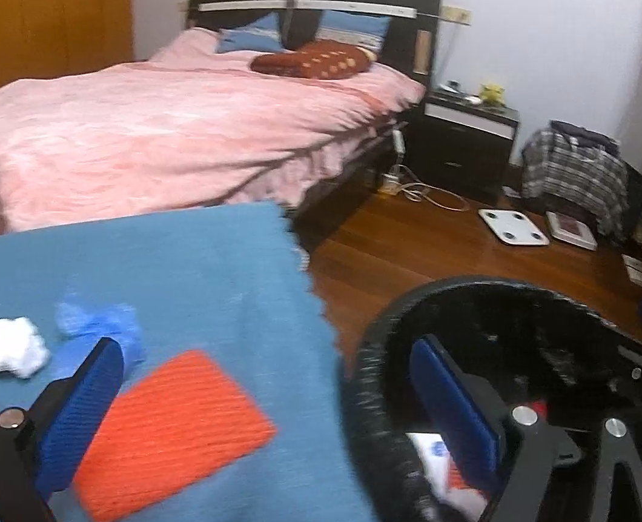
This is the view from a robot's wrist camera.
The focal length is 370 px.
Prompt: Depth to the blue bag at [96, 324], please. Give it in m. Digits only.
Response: 0.26

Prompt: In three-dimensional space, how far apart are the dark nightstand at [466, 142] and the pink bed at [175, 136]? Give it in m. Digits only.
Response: 1.41

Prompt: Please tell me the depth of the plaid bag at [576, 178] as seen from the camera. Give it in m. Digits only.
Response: 1.53

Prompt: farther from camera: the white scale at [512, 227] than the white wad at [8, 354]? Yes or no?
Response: Yes

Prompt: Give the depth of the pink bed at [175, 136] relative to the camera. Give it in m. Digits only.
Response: 0.71

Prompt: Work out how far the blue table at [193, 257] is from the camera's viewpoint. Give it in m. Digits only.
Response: 0.41

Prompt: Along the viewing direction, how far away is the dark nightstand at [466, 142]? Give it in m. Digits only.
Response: 1.64

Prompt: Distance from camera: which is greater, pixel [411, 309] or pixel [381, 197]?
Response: pixel [381, 197]

